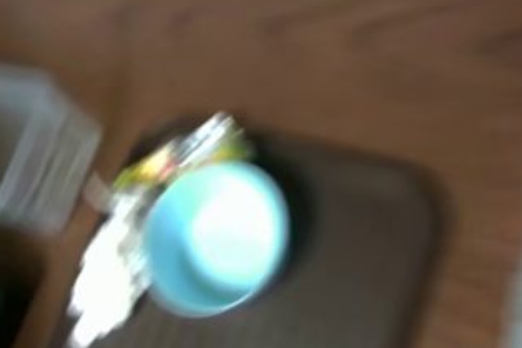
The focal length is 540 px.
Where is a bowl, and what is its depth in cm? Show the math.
Position in the image: (218, 227)
Endpoints: (145, 250), (288, 227)
Size in pixels = sqrt((288 - 145)^2 + (250 - 227)^2) = 145 px
Actual size ≈ 12.0 cm
Depth = focal length * actual size / size in pixels = 540 * 12.0 / 145 = 44.7 cm
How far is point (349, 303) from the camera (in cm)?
41.3
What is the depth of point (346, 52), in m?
0.489
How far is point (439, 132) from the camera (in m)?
0.431
